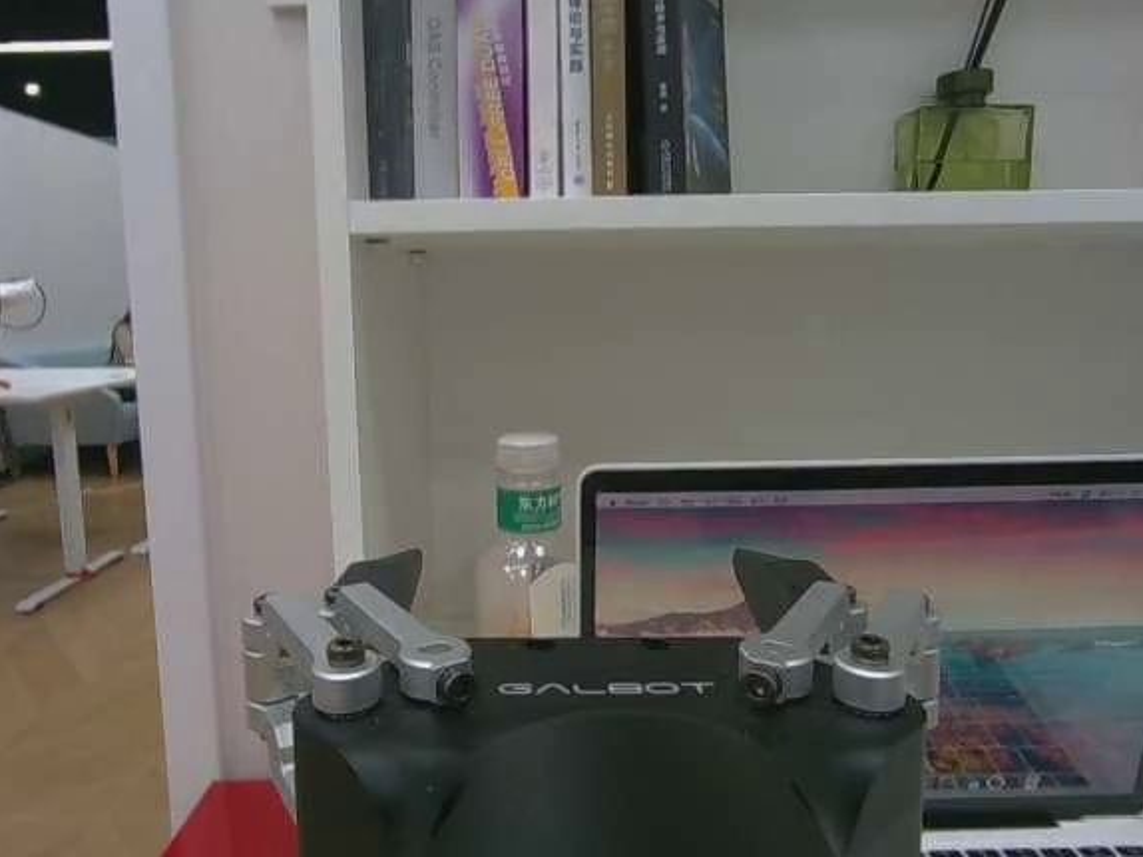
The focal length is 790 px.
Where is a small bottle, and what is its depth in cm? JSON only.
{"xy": [956, 144], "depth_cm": 59.1}
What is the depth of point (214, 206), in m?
0.656
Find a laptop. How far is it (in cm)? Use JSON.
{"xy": [1044, 557], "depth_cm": 35.6}
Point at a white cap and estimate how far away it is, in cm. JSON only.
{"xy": [530, 453], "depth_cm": 46.1}
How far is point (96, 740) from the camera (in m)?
1.817
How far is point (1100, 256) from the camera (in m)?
0.636
